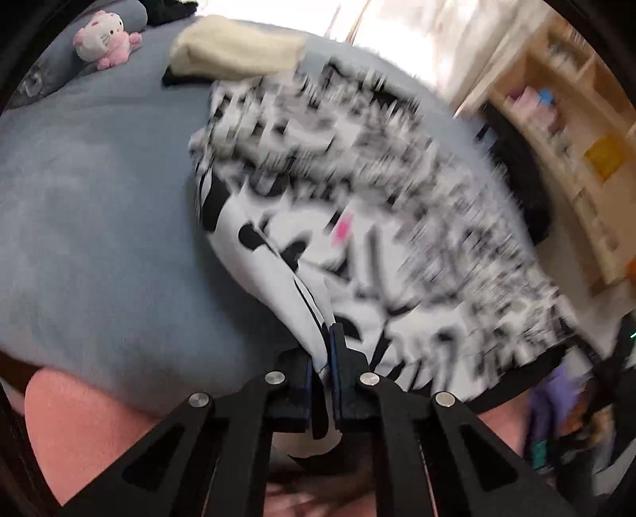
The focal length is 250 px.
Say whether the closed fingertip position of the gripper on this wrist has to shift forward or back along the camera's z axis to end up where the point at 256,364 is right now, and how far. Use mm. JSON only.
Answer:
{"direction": "forward", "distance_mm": 60}

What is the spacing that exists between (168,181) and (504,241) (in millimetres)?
669

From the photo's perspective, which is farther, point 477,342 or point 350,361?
point 477,342

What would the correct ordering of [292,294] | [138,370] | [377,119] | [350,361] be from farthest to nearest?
[377,119] > [138,370] > [292,294] > [350,361]

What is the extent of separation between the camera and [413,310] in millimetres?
243

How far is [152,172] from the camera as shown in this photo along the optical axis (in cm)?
23.0

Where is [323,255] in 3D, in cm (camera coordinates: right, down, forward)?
(0.7, -1.4, 25.0)

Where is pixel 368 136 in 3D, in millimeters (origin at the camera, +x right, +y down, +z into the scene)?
(97, -250, 405)

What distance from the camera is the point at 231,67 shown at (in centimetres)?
33.5

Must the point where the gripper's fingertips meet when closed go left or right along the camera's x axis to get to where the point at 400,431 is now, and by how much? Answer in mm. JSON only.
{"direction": "right", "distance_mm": 22}

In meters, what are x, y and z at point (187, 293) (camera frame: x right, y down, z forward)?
(-0.113, 0.021, 0.193)

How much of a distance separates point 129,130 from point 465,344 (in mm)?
550

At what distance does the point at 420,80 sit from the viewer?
0.955 m

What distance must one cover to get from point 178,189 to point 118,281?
0.399ft

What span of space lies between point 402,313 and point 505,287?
0.963 ft

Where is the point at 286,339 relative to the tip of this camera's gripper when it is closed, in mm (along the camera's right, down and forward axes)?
(-26, 27, 78)

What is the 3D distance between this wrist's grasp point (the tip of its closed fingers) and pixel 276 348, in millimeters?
86

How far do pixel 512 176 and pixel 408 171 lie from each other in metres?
0.947

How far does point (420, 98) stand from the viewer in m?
0.766

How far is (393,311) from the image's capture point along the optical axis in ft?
0.782

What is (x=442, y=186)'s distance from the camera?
17.07 inches

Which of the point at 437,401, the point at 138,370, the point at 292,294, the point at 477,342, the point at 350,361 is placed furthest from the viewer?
the point at 477,342

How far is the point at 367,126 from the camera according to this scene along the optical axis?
426 mm

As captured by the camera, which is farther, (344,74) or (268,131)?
(344,74)

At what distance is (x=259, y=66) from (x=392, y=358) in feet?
1.743

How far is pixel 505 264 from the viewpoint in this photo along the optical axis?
408mm

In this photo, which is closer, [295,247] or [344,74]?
[295,247]
